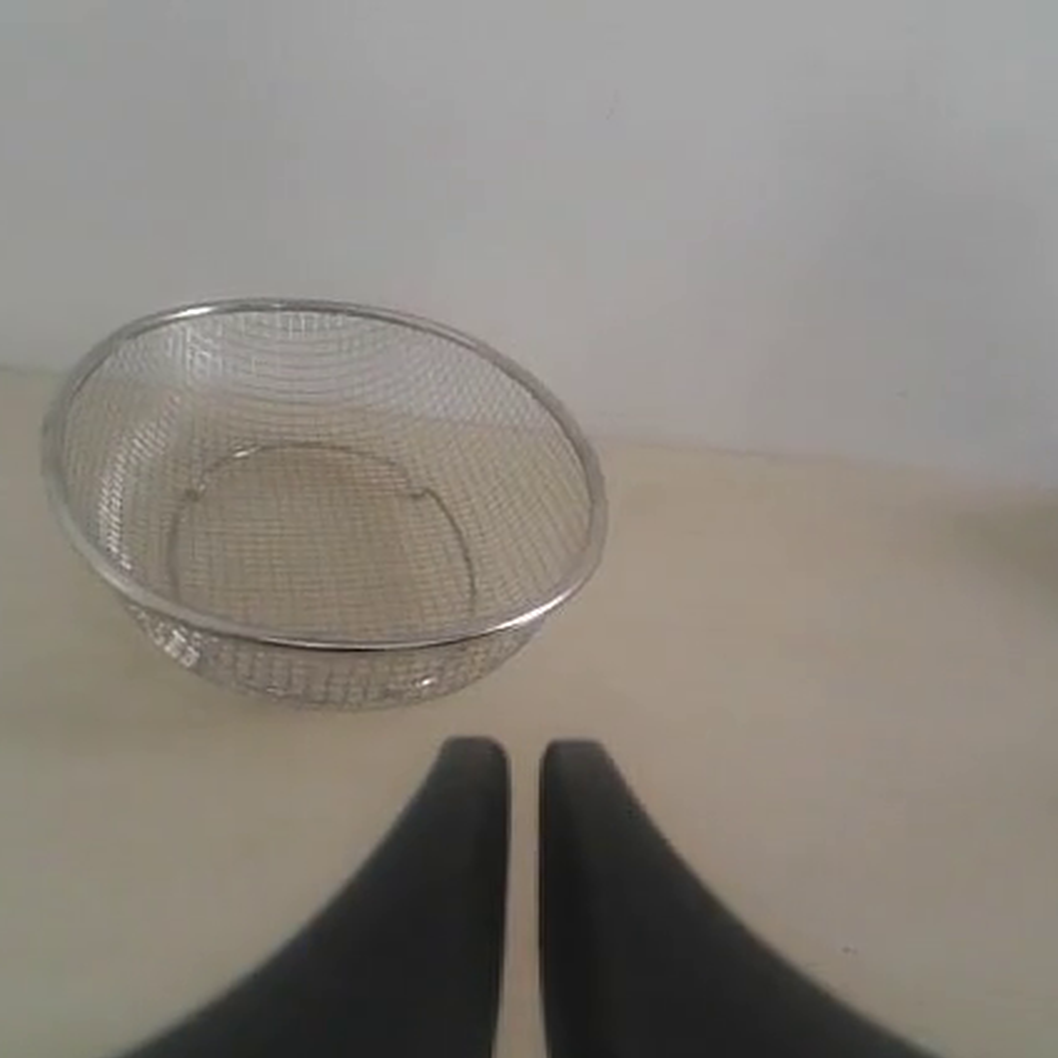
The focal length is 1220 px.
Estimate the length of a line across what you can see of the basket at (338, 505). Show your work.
Physical size ≈ 19.2 cm
Edge pixels: (53, 504), (605, 504)
Size in pixels = 605 − 53 = 552 px
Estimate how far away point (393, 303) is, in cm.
65.8
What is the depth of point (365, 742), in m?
0.43
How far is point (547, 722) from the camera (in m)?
0.46
